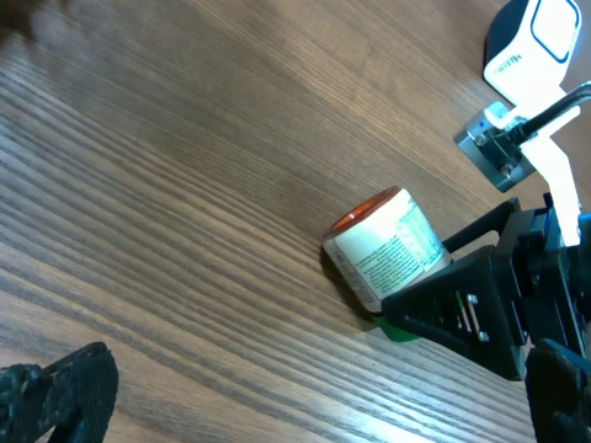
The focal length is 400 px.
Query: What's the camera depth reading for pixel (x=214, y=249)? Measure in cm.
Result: It's roughly 24.5 cm from the lens.
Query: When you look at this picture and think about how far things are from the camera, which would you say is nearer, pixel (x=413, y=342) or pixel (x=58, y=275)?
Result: Pixel (x=58, y=275) is closer.
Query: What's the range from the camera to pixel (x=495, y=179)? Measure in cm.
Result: Somewhere near 19.2 cm.
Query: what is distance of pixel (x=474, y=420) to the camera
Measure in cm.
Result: Its depth is about 30.1 cm.
